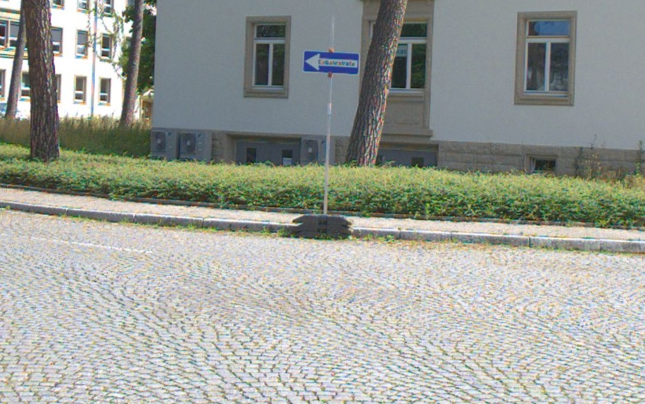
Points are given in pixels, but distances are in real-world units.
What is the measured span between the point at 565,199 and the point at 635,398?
1195 centimetres

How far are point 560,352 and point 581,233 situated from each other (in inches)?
362

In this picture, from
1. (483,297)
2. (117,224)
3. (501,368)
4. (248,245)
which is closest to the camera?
(501,368)

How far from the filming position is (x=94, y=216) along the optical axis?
17.0m

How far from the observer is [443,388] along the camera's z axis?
6642mm

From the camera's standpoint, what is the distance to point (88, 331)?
26.4ft

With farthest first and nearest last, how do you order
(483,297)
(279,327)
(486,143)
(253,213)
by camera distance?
(486,143) → (253,213) → (483,297) → (279,327)

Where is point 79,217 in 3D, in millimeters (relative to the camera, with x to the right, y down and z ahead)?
(-3670, 228, 17072)

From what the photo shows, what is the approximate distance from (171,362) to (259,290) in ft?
10.3

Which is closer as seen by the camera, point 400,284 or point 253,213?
point 400,284

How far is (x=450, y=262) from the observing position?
43.1ft

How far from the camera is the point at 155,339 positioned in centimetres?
789

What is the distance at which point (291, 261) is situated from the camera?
12369mm

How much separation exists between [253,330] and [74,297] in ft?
6.26

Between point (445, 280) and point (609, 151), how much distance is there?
17898 mm

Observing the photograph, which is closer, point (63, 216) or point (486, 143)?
point (63, 216)

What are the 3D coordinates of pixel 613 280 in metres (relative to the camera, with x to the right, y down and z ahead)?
(3.05, 0.78, 12.10)

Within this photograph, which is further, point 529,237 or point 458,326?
point 529,237

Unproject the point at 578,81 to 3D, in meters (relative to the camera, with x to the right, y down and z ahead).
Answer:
(6.37, -2.87, 28.42)

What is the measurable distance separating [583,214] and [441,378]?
11.9 meters

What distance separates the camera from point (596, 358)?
7.67 m

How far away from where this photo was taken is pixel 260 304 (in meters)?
9.41

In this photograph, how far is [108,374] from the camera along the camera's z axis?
6.93 meters
